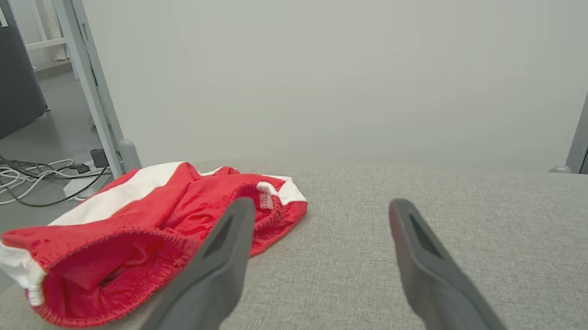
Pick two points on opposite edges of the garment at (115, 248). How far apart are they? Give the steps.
Real size ≈ 21.1 cm
Opposite edges: (25, 291), (273, 176)
Size in pixels = sqrt((273 - 25)^2 + (291 - 176)^2) = 273 px
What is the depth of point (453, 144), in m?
0.69
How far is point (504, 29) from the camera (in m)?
0.58
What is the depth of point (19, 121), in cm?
170.3
